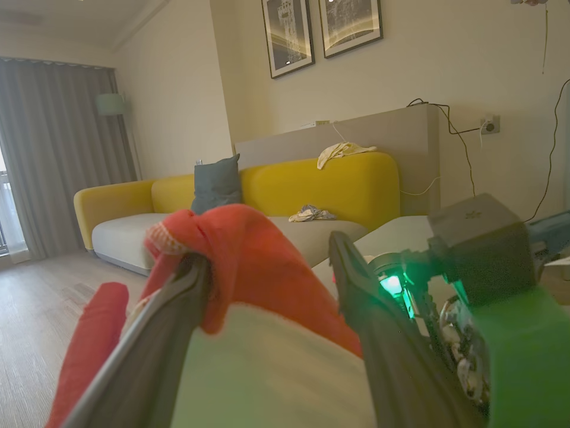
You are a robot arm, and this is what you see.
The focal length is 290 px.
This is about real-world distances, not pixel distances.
- Determine the distance from point 394,50 to point 113,93. Say it as you would aloud.
- ten feet
- Determine the distance from point 333,103 to point 54,94. Say it as you would aloud.
- nine feet
- Determine the distance from point 139,39 to point 142,200. Say it as you would aloud.
- six feet
